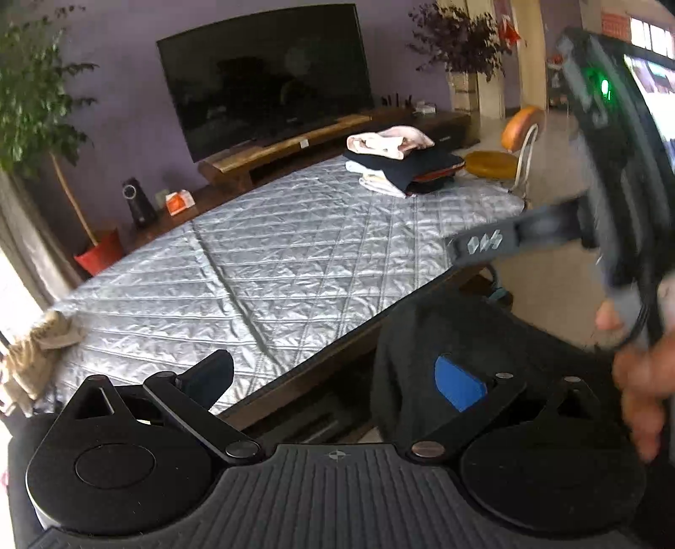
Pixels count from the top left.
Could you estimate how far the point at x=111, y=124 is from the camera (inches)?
30.8 inches
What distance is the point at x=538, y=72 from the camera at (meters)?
1.508 meters
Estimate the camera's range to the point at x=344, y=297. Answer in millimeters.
367 millimeters
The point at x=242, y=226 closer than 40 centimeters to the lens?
no
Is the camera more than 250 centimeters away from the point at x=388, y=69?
no
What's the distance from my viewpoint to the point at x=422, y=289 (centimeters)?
34.6 centimeters
